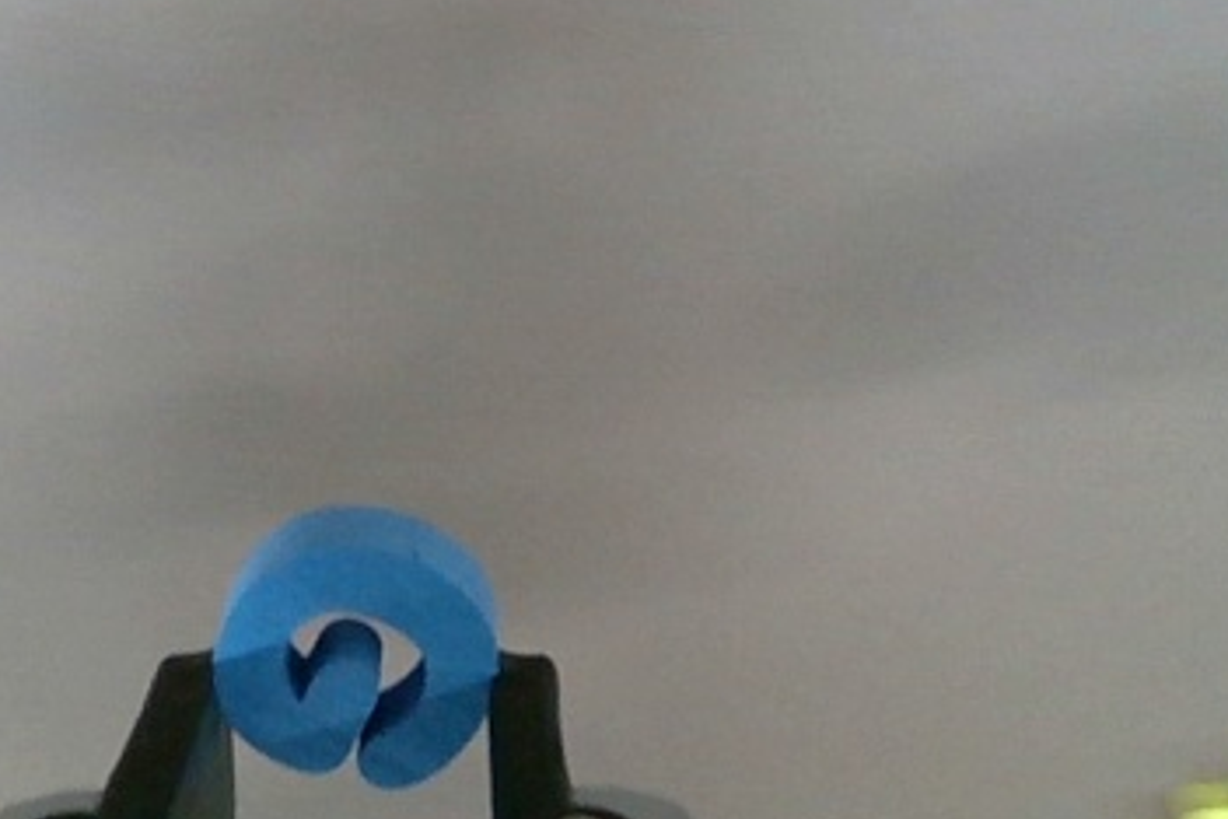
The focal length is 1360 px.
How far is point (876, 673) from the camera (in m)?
0.251
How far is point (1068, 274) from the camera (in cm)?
22.3
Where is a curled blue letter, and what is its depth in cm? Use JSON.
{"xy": [358, 638], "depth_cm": 15.5}
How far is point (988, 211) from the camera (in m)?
0.221
